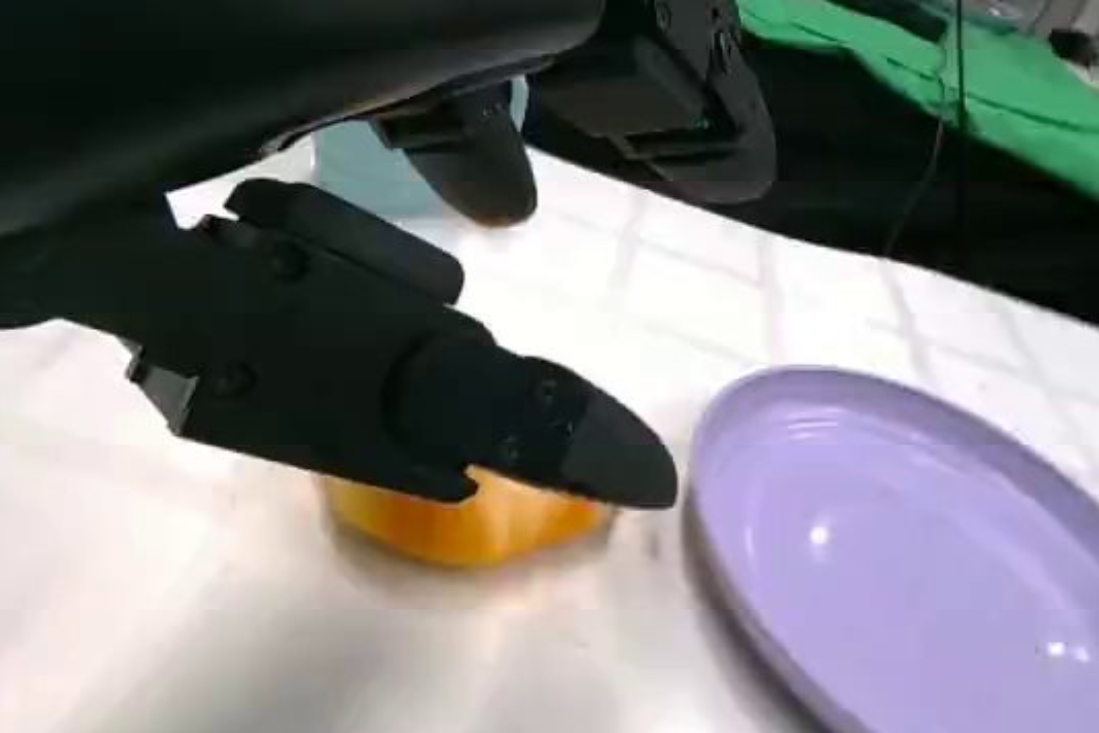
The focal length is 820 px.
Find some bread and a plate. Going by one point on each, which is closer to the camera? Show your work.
Bread: at (464, 521), depth ≈ 23.7 cm
Plate: at (937, 575), depth ≈ 30.8 cm
Depths: 23.7 < 30.8
Closer to the camera: bread
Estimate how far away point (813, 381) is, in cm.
35.8
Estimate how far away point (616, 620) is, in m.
0.248
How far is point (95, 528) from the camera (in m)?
0.219
